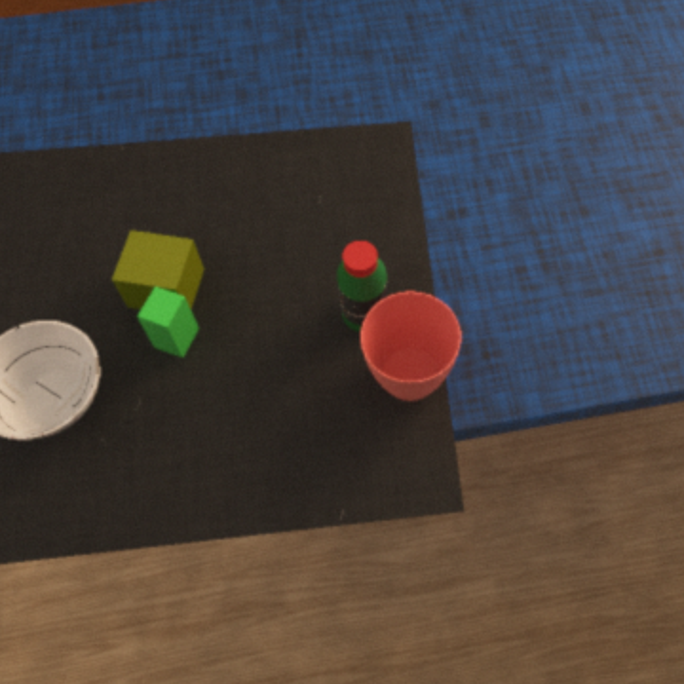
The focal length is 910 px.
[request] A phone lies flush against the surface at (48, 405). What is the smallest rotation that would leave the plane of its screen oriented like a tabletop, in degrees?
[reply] 0
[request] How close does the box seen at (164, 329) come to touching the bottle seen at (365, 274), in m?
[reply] 0.138
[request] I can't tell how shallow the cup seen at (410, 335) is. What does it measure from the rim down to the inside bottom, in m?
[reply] 0.082
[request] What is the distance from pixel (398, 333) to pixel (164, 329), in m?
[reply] 0.212
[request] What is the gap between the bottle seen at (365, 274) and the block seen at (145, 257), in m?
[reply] 0.146
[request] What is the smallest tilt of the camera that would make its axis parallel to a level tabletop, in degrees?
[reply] 65
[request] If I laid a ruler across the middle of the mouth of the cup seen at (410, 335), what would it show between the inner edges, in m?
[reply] 0.084
